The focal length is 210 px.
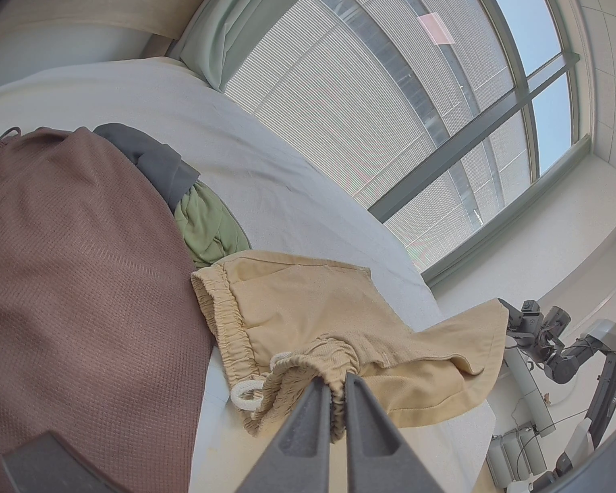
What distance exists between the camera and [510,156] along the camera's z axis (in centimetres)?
126.2

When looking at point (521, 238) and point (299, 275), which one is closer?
point (299, 275)

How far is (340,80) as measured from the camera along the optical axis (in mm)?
949

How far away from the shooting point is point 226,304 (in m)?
0.187

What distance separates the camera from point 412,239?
167.4 cm

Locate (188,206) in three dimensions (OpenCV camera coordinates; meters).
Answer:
(-0.133, -0.046, 0.218)

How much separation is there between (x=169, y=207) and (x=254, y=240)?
142 millimetres

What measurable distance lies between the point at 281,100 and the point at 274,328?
1.172 m

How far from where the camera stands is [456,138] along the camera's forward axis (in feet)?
3.874

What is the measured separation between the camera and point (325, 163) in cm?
126.0

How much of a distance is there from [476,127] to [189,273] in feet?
5.901

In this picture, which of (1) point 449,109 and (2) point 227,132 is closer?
(2) point 227,132

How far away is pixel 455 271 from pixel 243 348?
229.1cm

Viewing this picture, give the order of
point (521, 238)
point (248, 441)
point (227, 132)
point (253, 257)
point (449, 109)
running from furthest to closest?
point (521, 238), point (449, 109), point (227, 132), point (253, 257), point (248, 441)

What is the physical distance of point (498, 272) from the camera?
1.498 m

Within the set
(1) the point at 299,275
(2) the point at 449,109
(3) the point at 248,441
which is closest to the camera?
(3) the point at 248,441

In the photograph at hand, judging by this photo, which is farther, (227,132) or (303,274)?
(227,132)

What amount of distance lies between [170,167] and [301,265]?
0.233 m

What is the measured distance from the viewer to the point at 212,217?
0.240m

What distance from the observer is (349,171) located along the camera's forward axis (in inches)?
51.50

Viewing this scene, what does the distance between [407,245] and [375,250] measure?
1.099 meters

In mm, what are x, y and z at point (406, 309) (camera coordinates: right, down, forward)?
(327, 207, 623)

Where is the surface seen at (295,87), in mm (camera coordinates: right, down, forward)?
(-84, -832, 956)
